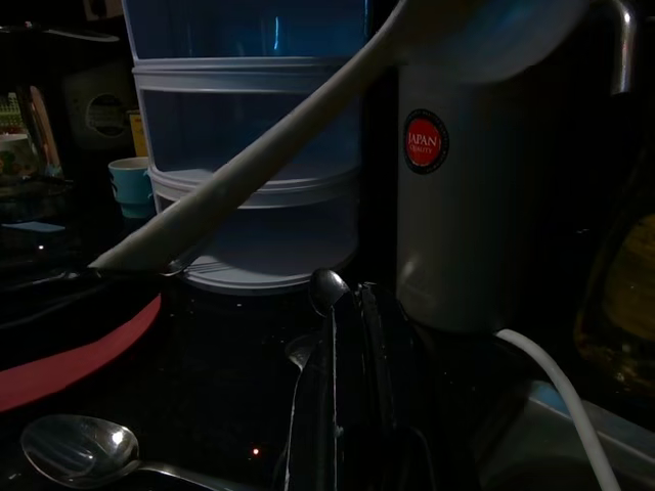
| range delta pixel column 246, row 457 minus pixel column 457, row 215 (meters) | -0.057 |
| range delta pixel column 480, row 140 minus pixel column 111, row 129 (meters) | -0.381 |
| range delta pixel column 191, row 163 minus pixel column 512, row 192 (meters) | 0.142 |
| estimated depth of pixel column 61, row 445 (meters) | 0.217 |
